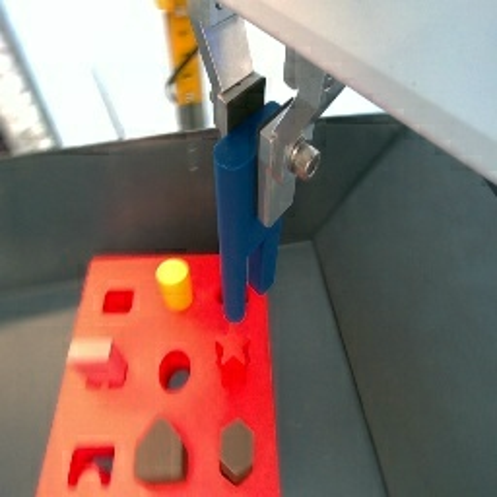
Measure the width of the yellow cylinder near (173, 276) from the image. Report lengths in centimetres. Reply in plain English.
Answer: The estimated width of the yellow cylinder near (173, 276) is 3.7 centimetres.
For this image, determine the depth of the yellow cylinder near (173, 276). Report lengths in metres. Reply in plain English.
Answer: Seen from the camera, the yellow cylinder near (173, 276) lies at a depth of 0.333 metres.
